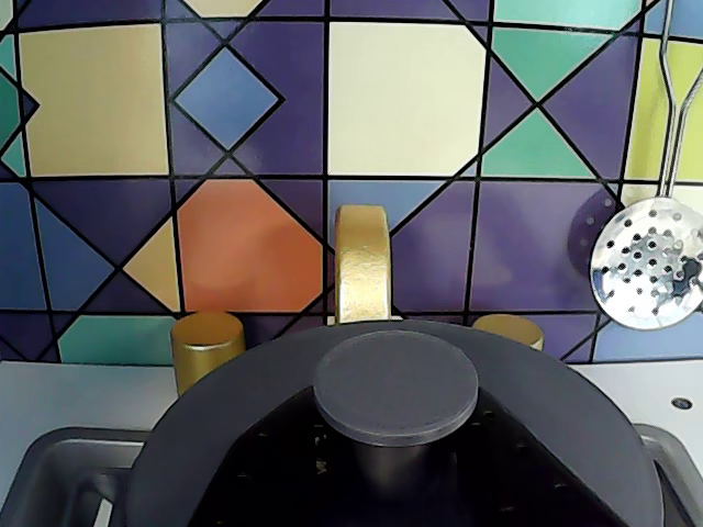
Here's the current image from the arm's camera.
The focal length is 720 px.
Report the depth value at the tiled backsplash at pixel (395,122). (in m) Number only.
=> 0.245
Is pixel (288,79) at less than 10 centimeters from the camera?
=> no
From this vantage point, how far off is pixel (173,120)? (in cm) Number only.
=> 23.8
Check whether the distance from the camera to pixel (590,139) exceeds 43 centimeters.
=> no
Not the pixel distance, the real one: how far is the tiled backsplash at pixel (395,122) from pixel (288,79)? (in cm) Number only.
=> 3.9
